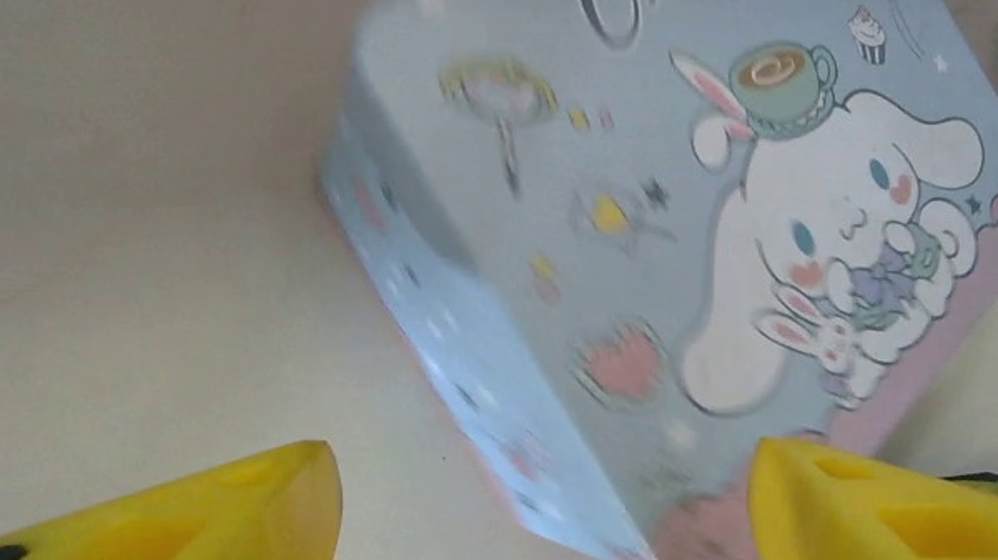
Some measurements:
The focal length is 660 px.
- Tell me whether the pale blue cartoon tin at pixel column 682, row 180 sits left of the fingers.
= Nope
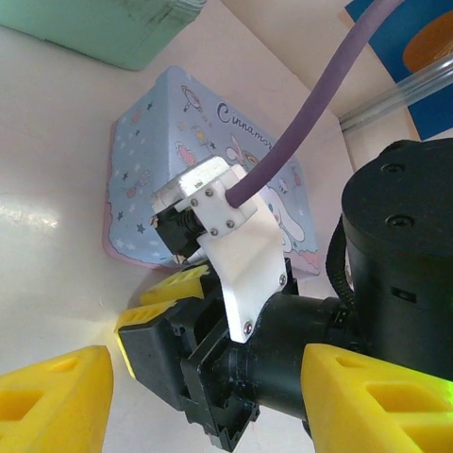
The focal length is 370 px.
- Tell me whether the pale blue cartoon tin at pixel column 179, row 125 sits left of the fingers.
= Yep
